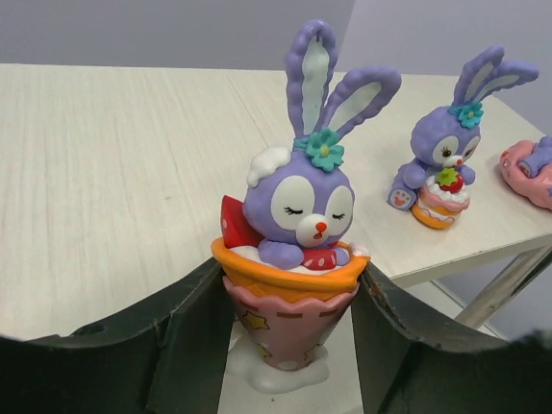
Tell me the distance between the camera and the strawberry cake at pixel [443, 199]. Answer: 189 mm.
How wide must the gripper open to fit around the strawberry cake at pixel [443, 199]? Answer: 31 mm.
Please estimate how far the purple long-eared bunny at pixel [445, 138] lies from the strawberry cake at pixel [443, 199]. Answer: 30 mm.
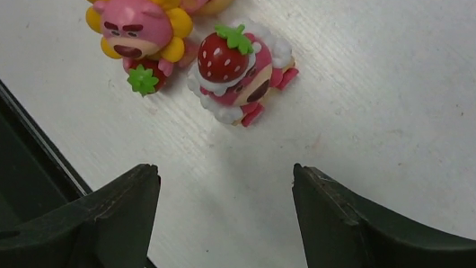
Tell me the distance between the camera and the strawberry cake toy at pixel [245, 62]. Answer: 145 mm.
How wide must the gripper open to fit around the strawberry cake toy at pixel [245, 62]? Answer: 50 mm.
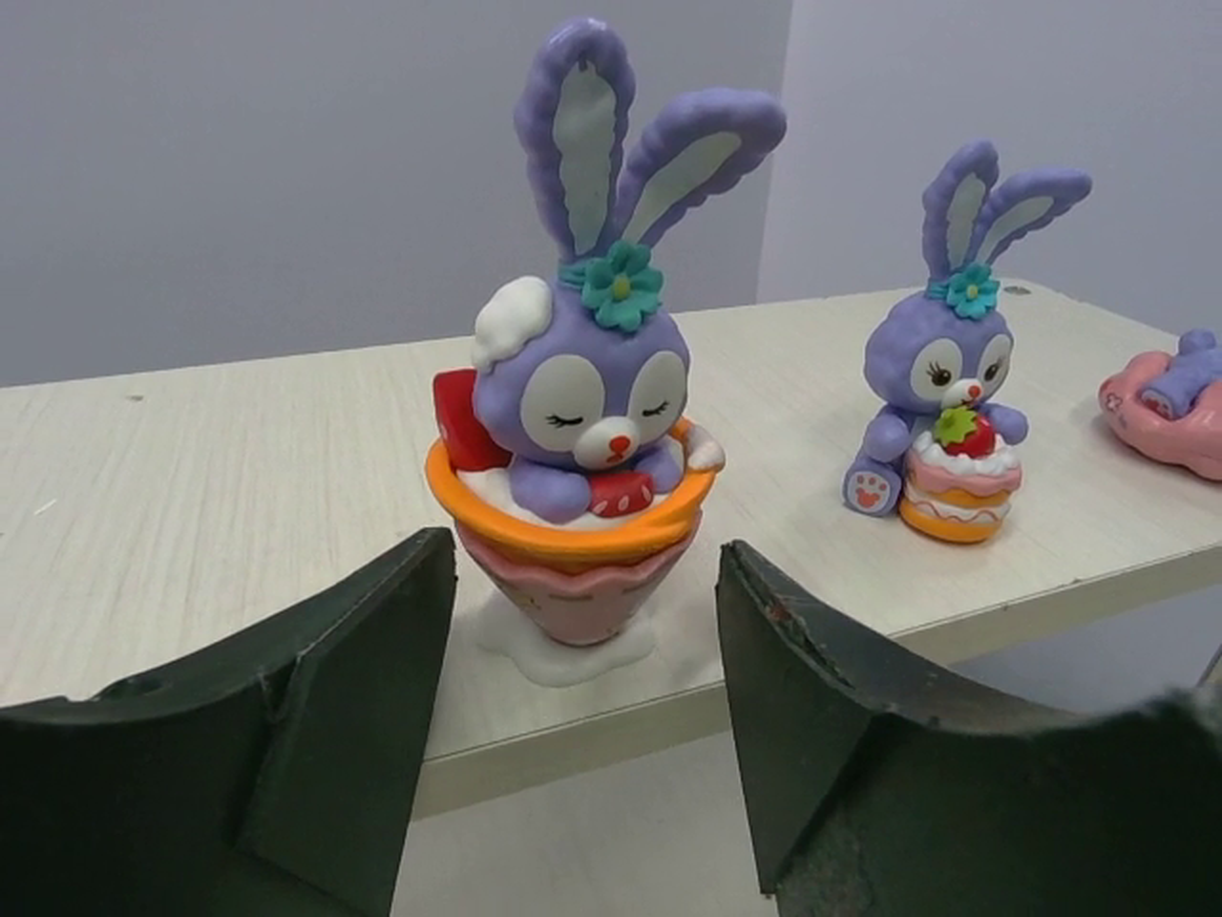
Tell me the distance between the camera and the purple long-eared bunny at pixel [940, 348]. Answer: 174 mm.
